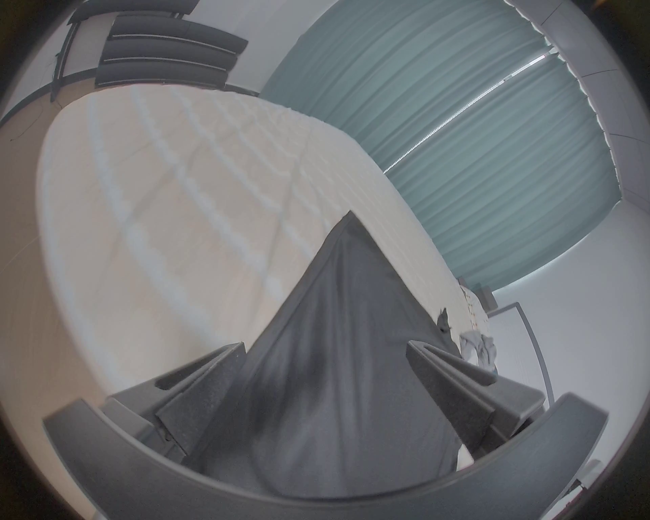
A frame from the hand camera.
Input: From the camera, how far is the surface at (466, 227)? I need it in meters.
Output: 1.338 meters
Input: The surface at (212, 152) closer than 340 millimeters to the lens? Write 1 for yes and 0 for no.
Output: 1
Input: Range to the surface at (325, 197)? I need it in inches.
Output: 13.4 inches
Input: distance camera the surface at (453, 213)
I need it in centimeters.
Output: 132.8 centimeters
